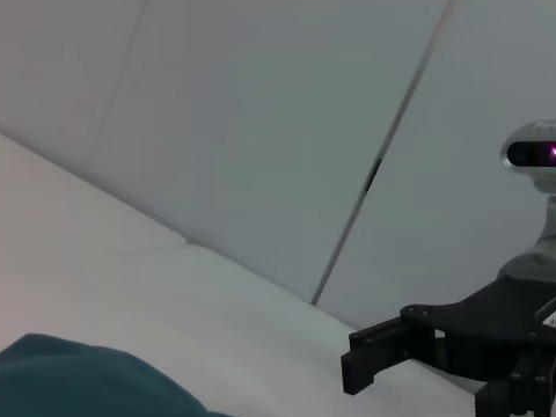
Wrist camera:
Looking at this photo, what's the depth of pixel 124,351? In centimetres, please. about 55.6 centimetres
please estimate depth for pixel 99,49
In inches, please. about 39.9 inches
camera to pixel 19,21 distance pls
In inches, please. about 41.6 inches
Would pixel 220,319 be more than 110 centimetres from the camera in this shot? no
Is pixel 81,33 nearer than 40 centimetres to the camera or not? no
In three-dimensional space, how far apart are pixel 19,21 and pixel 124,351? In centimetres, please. about 68.6 centimetres
